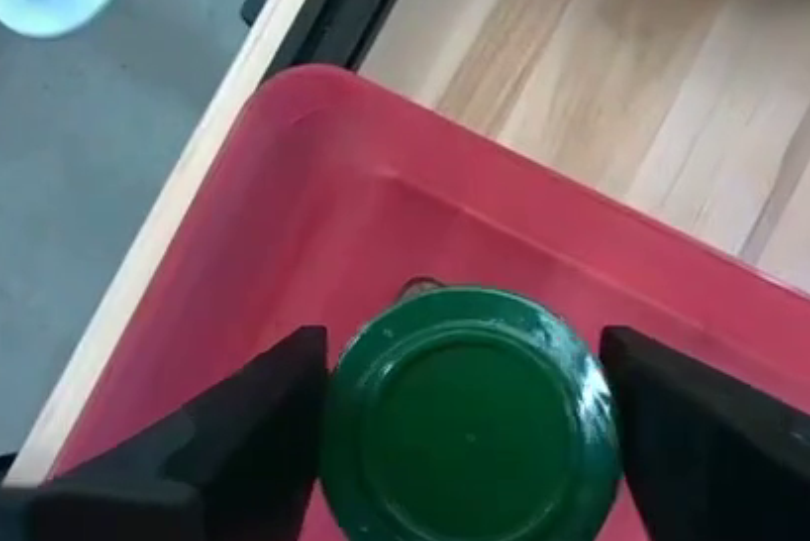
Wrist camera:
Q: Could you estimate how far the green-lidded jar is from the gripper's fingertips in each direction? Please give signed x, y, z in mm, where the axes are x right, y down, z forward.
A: [-2, 8, -19]
